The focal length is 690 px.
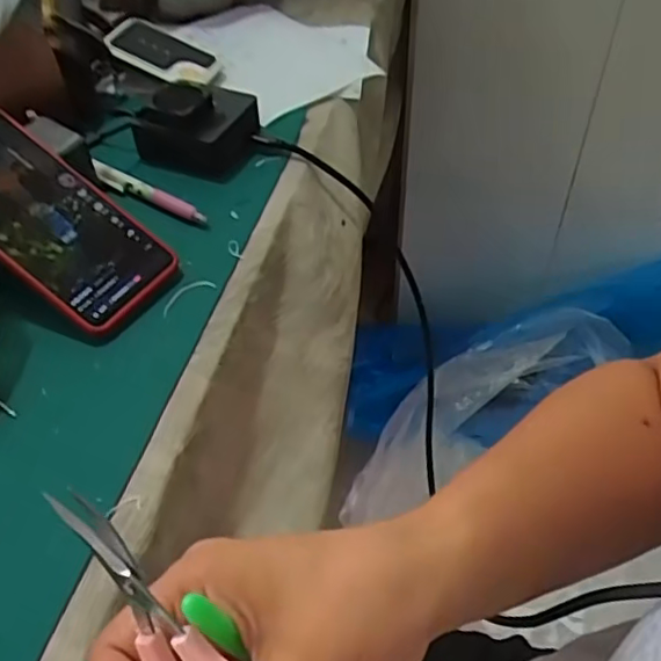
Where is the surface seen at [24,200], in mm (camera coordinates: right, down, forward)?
(-193, -82, 437)

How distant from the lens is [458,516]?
25.7 cm

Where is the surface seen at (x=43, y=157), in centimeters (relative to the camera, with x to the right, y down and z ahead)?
(-18.8, -11.4, 45.4)

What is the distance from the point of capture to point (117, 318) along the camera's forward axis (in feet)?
1.380

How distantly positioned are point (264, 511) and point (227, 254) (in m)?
0.171

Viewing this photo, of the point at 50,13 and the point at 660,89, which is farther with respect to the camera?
the point at 660,89

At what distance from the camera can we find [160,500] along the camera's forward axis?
1.156 feet

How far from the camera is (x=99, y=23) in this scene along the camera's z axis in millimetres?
681

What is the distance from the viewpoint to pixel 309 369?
1.568 ft

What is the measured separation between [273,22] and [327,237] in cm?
27.8

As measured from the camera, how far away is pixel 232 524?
417 millimetres

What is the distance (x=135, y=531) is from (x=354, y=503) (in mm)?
714

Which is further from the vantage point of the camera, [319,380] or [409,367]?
[409,367]

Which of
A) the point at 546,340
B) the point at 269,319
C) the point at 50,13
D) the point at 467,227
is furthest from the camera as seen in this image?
the point at 467,227

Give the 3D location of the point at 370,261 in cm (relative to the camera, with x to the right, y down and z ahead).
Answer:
(7.8, -13.4, 134.2)

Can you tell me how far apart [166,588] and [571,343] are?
76.0 centimetres

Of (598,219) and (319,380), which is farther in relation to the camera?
(598,219)

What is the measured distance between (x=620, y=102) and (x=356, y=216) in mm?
697

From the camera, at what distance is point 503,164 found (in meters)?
1.183

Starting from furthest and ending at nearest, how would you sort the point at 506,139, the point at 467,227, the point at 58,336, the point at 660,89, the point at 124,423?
the point at 467,227
the point at 506,139
the point at 660,89
the point at 58,336
the point at 124,423

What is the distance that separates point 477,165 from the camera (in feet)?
3.855

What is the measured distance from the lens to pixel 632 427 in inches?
13.48

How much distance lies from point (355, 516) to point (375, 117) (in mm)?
599
